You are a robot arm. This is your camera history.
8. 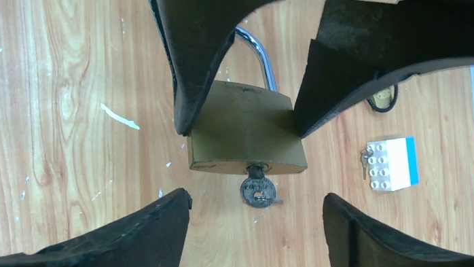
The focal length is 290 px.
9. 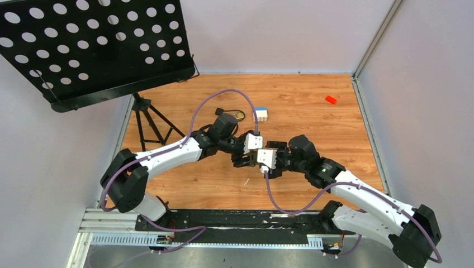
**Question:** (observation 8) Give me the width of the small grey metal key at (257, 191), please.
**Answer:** 1.7 cm.

